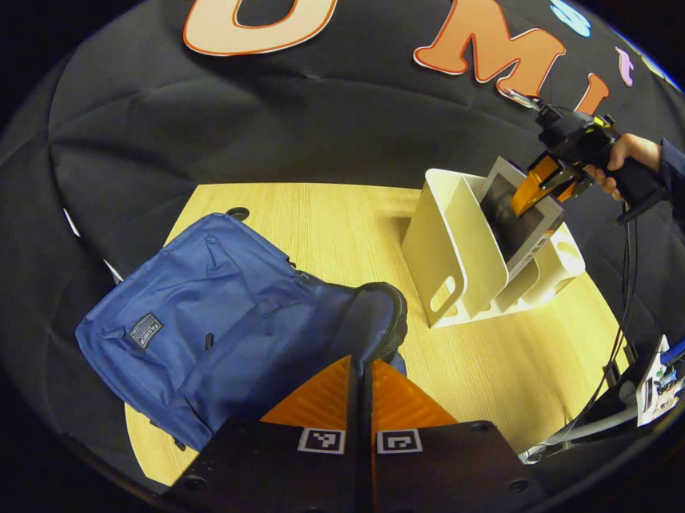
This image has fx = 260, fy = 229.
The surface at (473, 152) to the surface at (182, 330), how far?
73.2 centimetres
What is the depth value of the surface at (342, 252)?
50.4 centimetres
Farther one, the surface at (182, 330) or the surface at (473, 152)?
the surface at (473, 152)
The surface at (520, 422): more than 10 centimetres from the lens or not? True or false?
true
